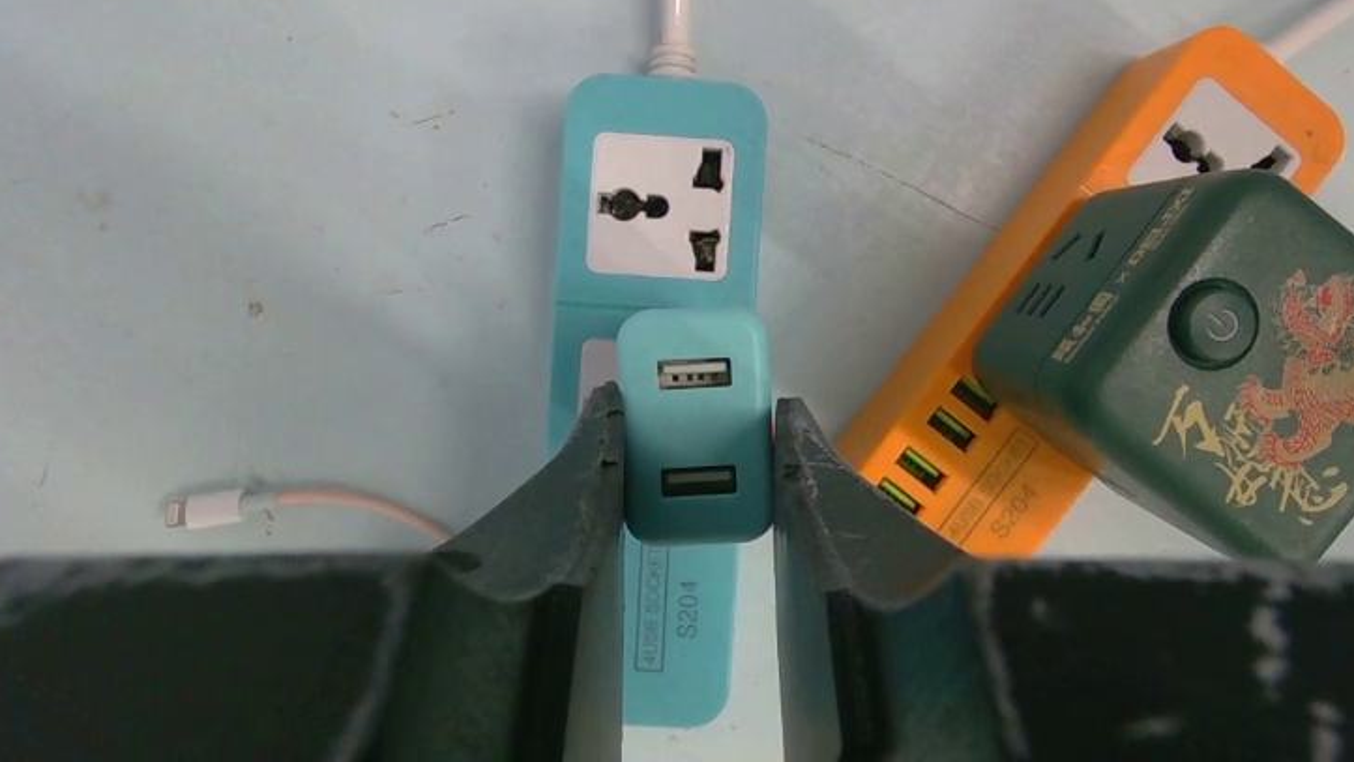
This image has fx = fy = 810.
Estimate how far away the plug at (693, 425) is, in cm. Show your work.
Real span ≈ 2.4 cm
Edge pixels: (626, 429), (770, 422)
Apparent span = sqrt((770 - 626)^2 + (429 - 422)^2) = 144 px
Depth = focal length * real span / apparent span = 810 * 2.4 / 144 = 13.5 cm
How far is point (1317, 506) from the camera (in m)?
0.138
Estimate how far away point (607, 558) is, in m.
0.076
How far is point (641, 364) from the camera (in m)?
0.136
